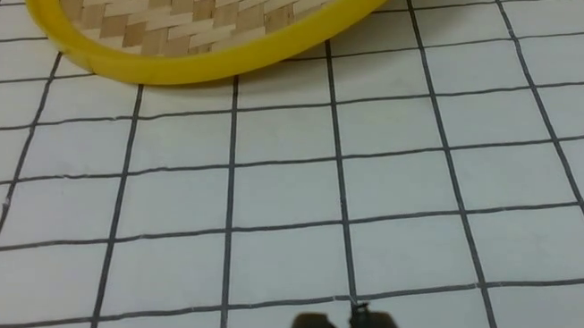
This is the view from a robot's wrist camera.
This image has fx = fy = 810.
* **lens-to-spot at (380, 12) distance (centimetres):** 43.8
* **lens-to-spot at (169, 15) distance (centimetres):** 43.2
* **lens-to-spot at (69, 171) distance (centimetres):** 36.0
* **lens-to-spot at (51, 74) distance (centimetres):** 42.2
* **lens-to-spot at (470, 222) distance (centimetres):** 31.8
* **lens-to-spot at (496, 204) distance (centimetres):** 32.3
